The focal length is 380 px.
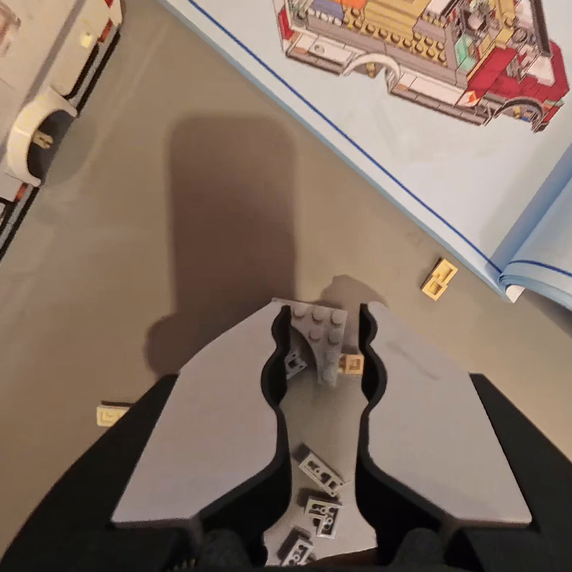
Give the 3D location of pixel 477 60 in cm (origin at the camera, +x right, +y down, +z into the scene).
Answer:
(8.0, -9.1, 16.2)

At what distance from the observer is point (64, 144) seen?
0.163m

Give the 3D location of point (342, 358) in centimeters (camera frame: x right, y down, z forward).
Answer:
(2.6, 3.3, 16.3)

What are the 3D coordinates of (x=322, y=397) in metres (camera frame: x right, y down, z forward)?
(0.017, 0.050, 0.163)

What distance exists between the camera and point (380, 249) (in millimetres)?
165

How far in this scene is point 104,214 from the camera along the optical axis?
0.534 feet

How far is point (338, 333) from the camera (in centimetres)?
16.0

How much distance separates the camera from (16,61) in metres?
0.128

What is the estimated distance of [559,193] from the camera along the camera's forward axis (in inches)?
6.31

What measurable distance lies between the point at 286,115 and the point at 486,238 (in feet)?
0.319

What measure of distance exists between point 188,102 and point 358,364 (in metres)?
0.124

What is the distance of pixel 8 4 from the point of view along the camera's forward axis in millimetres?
119

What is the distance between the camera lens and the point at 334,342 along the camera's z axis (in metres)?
0.160

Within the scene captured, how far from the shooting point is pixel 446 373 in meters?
0.088
